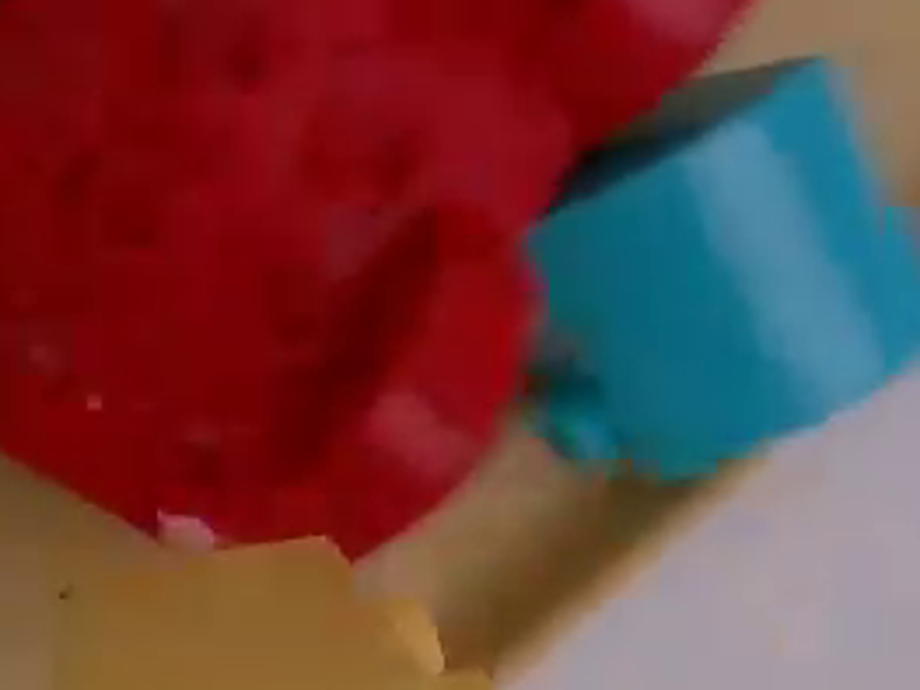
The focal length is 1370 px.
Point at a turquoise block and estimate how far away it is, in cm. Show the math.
Pixel: (739, 285)
Endpoints: (541, 366), (879, 188)
Span in the image = √((879 − 541)² + (366 − 188)²) = 382 px
Actual span ≈ 3.6 cm
Depth = focal length × actual span ÷ span in the image = 1370 × 3.6 ÷ 382 = 12.9 cm
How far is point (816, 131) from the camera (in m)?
0.126
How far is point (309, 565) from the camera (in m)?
0.087
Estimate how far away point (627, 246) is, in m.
0.128
